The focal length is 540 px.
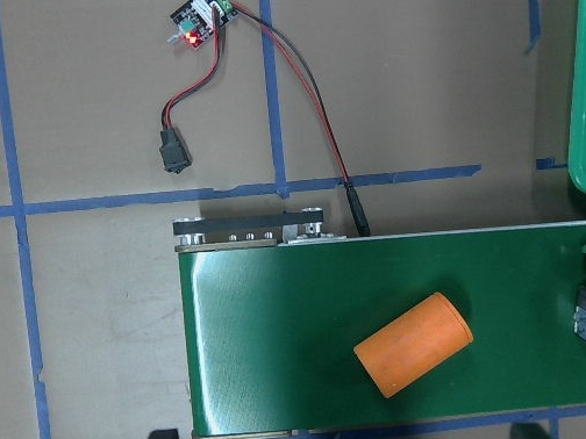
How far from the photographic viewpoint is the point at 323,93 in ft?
1.63

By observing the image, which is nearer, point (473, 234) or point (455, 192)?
point (473, 234)

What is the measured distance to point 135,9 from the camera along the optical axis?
0.49m

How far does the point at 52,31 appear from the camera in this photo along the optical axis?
0.49 m

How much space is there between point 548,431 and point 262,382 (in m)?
0.29

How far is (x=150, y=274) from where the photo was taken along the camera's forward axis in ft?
1.64

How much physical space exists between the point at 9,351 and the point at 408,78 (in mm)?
449

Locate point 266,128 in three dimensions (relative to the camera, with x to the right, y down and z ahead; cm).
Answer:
(-2.4, -8.4, 49.8)

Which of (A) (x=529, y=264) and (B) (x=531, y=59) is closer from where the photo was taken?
(A) (x=529, y=264)

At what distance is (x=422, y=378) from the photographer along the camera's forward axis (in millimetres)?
432

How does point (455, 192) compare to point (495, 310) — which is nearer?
point (495, 310)

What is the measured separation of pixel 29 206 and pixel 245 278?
22.3cm

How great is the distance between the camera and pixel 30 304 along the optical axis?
1.637ft

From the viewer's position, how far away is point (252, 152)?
0.50m

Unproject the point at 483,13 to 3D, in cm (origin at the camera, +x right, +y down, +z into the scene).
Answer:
(17.4, -18.9, 49.8)

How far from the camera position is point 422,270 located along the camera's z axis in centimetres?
42.9

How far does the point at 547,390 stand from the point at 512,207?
0.551ft

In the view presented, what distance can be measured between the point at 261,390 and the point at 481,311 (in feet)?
0.62

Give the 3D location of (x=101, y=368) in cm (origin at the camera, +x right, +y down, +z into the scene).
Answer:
(-18.0, 14.0, 50.2)

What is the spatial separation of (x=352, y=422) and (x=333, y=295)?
10.6 centimetres

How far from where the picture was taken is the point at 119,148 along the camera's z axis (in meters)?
0.50
